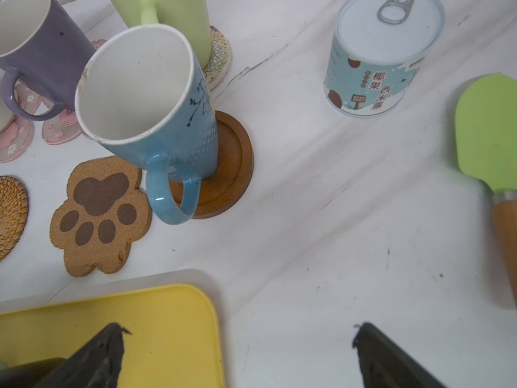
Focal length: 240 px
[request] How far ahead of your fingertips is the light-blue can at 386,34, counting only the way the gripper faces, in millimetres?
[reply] 149 mm.
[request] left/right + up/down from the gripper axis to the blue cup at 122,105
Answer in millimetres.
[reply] It's 85 mm left and 67 mm up.
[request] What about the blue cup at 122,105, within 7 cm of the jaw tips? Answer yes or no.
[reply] No.
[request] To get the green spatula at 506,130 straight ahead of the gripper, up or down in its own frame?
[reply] It's up in the gripper's frame.
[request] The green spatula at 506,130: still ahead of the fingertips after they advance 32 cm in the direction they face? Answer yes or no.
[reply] No.
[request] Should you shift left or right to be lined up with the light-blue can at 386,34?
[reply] I'm going with right.
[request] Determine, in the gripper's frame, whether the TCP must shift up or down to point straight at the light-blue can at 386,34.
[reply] Shift up.
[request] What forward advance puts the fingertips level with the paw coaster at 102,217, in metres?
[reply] 0.156 m forward.
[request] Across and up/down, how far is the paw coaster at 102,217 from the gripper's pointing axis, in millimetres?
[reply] You'd move 138 mm left and 40 mm down.
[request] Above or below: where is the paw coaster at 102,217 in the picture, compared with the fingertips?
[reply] The paw coaster at 102,217 appears above the fingertips in the picture.
